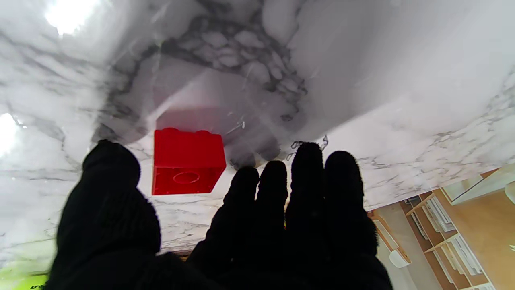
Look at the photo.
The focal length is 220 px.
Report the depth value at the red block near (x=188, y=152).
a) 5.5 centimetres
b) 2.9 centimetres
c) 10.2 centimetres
c
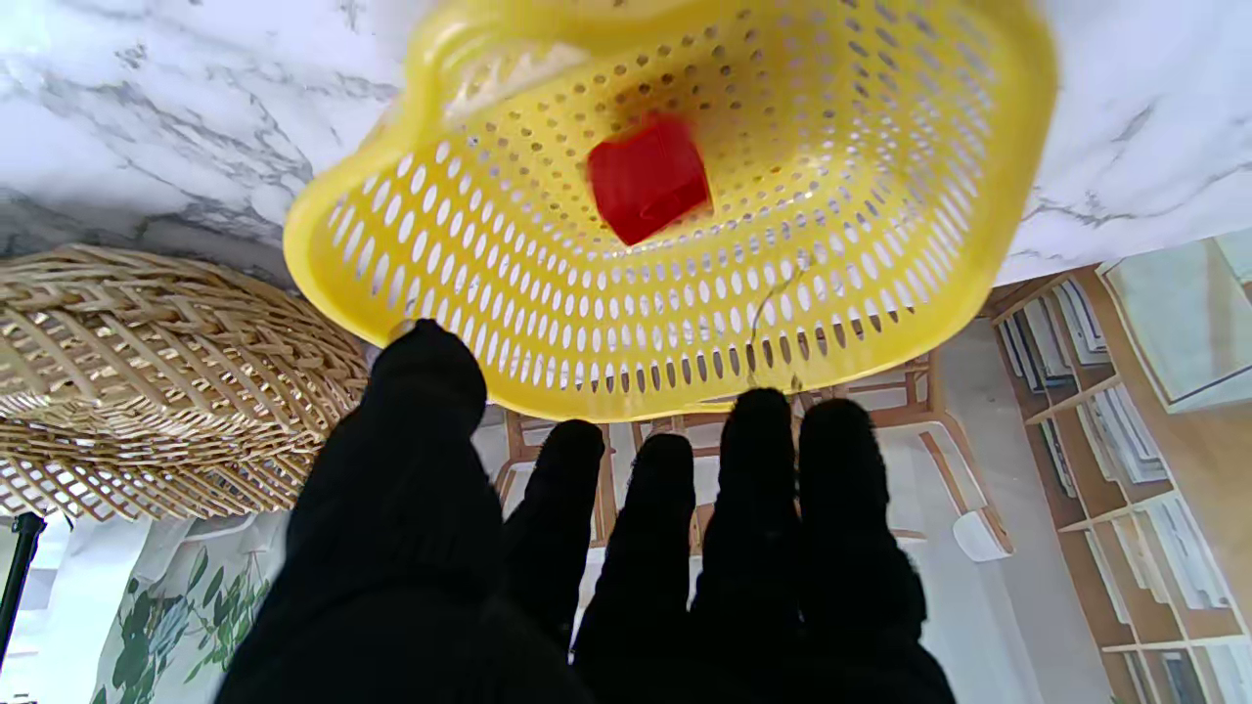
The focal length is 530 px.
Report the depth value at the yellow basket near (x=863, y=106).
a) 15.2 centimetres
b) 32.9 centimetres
a
